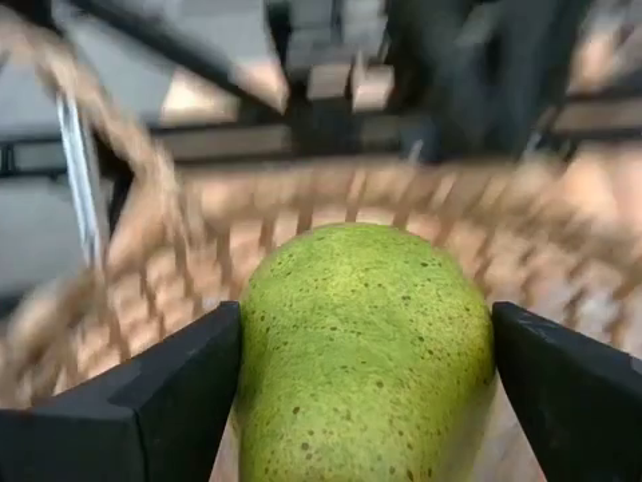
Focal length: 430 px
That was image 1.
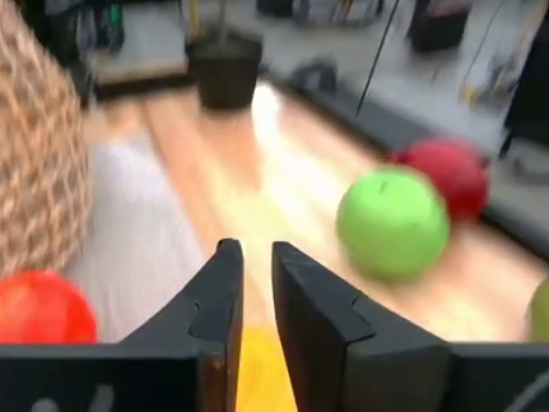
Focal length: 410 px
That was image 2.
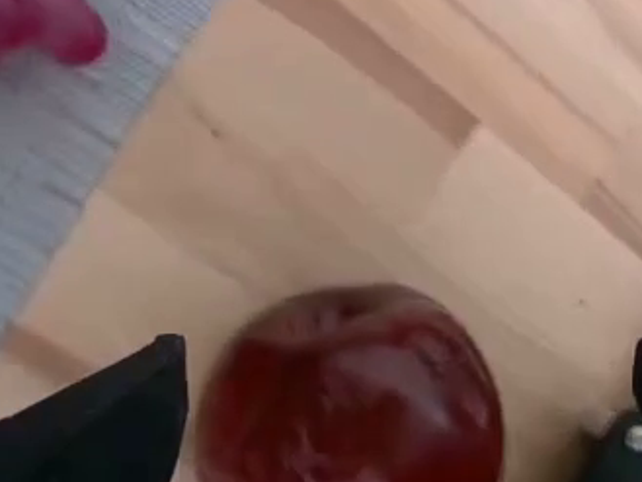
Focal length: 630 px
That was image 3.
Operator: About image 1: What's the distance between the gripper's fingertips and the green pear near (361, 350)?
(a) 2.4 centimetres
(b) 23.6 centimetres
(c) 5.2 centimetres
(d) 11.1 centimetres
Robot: a
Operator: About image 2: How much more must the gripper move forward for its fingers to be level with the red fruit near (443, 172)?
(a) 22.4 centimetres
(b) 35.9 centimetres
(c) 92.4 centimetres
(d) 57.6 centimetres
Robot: a
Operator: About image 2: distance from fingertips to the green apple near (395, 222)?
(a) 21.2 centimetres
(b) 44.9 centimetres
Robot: a
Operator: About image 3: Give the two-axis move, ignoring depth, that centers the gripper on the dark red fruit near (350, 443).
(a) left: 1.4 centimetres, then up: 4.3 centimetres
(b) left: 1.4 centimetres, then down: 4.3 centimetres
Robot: b
